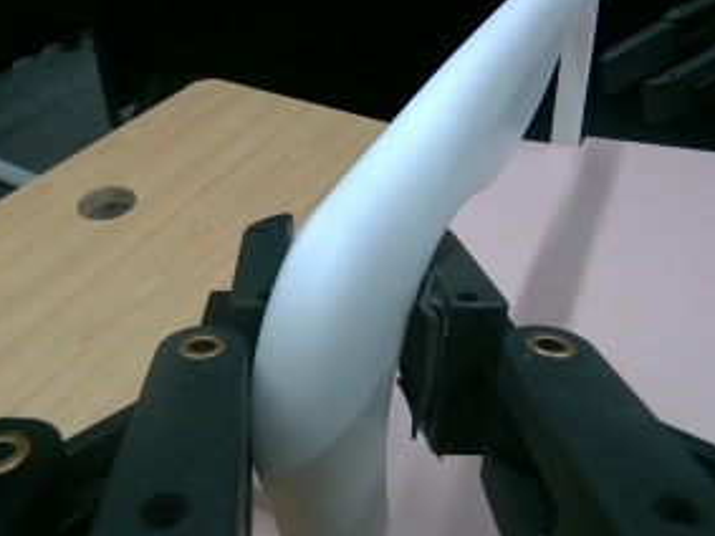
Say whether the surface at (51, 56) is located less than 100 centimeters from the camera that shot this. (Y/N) N
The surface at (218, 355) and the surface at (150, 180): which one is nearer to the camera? the surface at (218, 355)
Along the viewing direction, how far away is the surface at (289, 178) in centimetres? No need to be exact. about 50 centimeters
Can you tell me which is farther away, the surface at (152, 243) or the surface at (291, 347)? the surface at (152, 243)
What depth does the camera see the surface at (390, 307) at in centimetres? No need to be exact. about 8 centimeters
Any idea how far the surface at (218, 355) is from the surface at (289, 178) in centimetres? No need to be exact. about 44 centimeters
